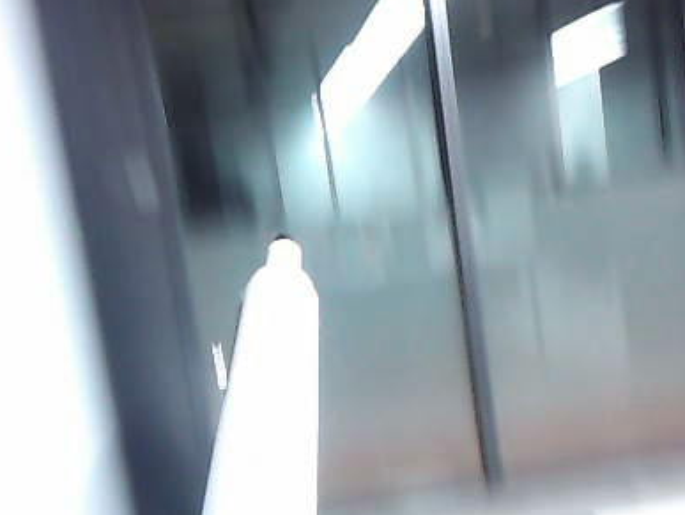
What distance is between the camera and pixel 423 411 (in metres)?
2.561

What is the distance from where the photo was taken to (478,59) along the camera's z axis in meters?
2.438

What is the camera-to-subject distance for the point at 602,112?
8.131 ft

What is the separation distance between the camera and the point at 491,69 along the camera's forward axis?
2443 millimetres

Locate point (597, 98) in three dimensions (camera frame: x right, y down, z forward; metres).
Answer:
(0.767, -0.479, 2.472)

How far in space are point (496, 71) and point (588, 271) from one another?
683 mm

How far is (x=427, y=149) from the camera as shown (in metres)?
2.447

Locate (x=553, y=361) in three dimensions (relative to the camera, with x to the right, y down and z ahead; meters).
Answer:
(0.675, 0.336, 2.582)

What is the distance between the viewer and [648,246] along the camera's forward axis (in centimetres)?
254.0

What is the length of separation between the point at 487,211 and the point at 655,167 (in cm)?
52.9

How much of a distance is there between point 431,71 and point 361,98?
0.716 ft

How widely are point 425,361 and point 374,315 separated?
0.223 m

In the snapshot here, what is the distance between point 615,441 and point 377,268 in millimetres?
976

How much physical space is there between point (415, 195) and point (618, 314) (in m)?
0.759

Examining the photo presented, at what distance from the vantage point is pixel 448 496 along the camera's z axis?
257.2 centimetres

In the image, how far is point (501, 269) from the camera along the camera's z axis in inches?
99.35

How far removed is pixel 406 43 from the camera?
2404 millimetres

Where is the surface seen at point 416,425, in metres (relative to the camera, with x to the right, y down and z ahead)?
(0.239, 0.540, 2.565)
